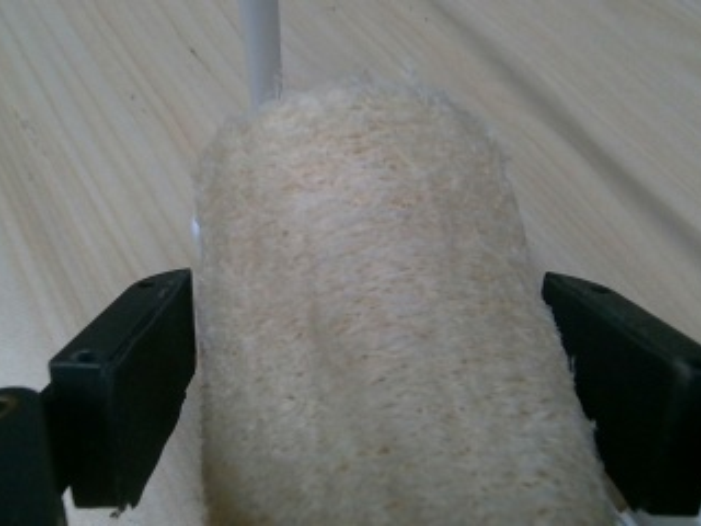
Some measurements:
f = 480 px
> distance camera the white post at 261,42
(Unit: cm) Leave out the unit.
9.5
> Does the spot at pixel 178,307 appear closer to the camera than the spot at pixel 625,275 in this picture? Reply YES or NO.
YES
> Which is closer to the camera if you compare the spot at pixel 58,323 and the spot at pixel 224,299?
spot at pixel 224,299
> Which one is more in the foreground, the roll at 391,318 or the spot at pixel 307,27?
roll at 391,318
> Now find how far the spot at pixel 58,323 is from the roll at 391,318. (Unit: cm) Leave out the unit.
9.9
> So how far away from us is the spot at pixel 360,391 in this picture? (Unit: cm) Leave out the unit.
6.2
> Camera-to-spot at pixel 564,399 range? (Unit: cm) Leave out the unit.
7.1
